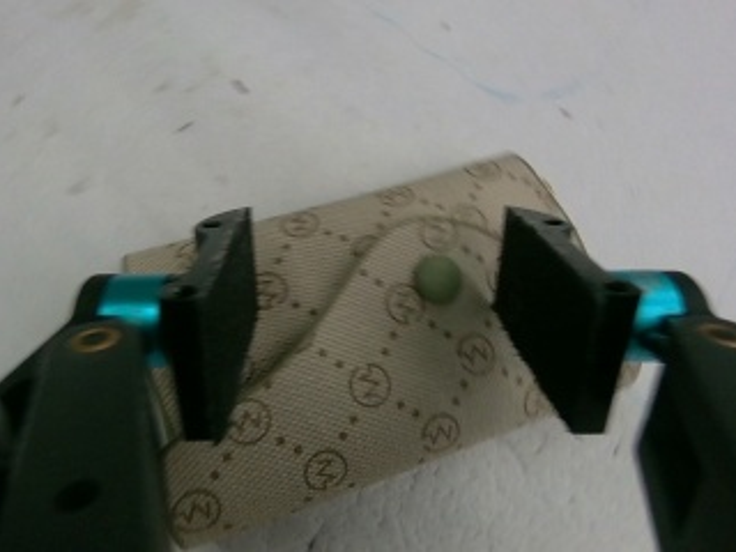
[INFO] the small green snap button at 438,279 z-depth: 9.7 centimeters
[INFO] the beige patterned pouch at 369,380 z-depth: 9.1 centimeters
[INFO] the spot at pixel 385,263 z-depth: 9.7 centimeters
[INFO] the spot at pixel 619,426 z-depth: 13.1 centimeters
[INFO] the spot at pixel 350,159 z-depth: 14.0 centimeters
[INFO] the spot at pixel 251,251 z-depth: 9.7 centimeters
